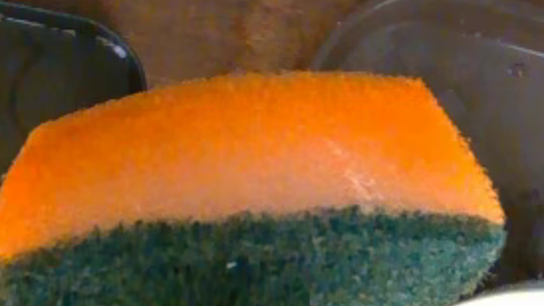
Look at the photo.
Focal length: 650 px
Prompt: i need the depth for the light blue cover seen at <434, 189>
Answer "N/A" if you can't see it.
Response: N/A

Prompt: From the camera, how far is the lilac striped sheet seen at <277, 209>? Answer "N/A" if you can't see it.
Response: N/A

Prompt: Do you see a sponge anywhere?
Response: Yes.

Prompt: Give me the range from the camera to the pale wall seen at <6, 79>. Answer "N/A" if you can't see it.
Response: N/A

